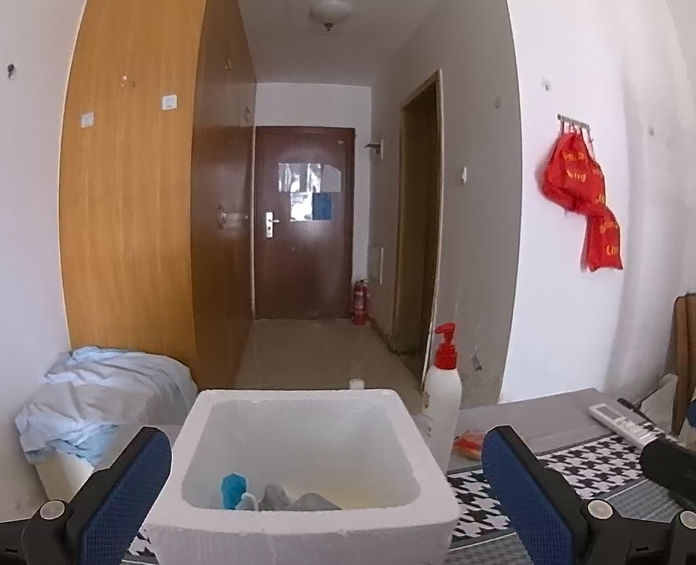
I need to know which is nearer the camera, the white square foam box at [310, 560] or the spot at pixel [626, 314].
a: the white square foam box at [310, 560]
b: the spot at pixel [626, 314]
a
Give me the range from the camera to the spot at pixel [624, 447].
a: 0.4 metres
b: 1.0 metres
a
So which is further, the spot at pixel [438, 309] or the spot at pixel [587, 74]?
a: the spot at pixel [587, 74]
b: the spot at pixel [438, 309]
b
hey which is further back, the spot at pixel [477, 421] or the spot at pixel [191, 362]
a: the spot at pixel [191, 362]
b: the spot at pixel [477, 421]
a
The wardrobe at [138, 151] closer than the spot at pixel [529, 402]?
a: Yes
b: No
b
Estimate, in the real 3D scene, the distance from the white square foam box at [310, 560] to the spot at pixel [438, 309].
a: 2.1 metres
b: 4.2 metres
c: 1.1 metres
a
